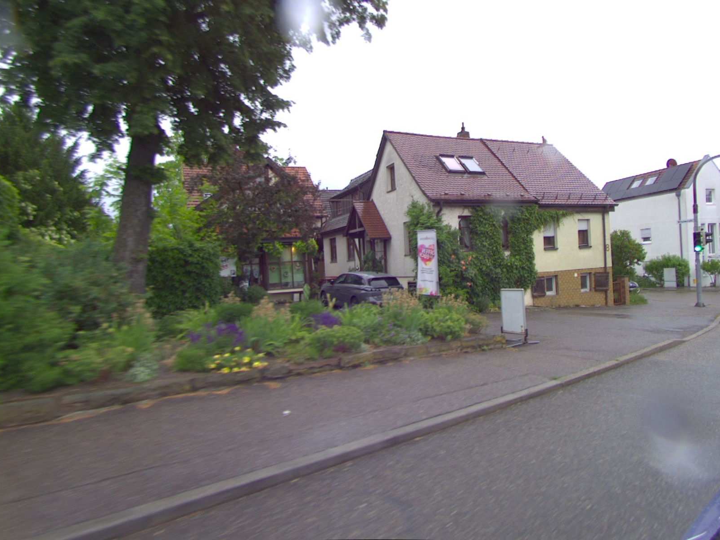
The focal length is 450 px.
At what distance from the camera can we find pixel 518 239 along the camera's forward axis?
17.4m

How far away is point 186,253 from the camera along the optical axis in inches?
475

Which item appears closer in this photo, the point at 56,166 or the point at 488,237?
the point at 488,237

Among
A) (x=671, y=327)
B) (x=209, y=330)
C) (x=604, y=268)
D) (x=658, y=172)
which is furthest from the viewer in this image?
(x=658, y=172)

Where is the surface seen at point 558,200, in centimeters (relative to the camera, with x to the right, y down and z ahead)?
(831, -281, 1826)

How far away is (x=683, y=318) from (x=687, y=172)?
95.4 ft

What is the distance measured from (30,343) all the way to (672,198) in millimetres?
42074

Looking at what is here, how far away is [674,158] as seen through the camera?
37.6 meters

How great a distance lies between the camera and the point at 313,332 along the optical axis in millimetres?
6905

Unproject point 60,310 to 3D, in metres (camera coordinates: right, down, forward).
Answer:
(-3.81, 0.49, 5.88)

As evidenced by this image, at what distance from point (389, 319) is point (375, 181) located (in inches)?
549

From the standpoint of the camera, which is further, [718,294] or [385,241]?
[718,294]

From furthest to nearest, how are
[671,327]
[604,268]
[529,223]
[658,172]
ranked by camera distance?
[658,172] > [604,268] > [529,223] > [671,327]

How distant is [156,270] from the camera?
11.9m

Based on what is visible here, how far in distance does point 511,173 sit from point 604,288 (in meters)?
6.41

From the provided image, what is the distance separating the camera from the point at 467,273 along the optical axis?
16.0 metres

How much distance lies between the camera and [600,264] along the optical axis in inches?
754

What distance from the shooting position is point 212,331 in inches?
235

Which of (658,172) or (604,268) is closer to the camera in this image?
(604,268)

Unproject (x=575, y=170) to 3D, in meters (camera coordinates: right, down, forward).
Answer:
(10.25, -4.56, 20.71)

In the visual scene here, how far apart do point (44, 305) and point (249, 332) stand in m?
2.48

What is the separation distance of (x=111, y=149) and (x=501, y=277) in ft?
44.2

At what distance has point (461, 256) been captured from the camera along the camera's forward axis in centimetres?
1635
